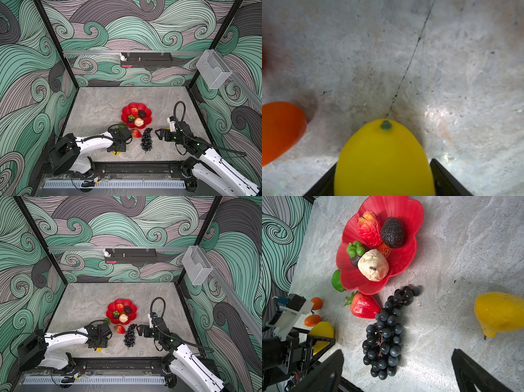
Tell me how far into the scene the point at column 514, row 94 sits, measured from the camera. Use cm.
It's roughly 9.3 centimeters from the lens.
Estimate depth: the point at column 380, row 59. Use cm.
Its depth is about 8.1 centimeters.
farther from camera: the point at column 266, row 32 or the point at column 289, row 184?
The point at column 289, row 184, I'd say.
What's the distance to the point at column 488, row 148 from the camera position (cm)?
It's about 10.7 centimeters away.
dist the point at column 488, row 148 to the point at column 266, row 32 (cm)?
Roughly 20.1 centimeters.
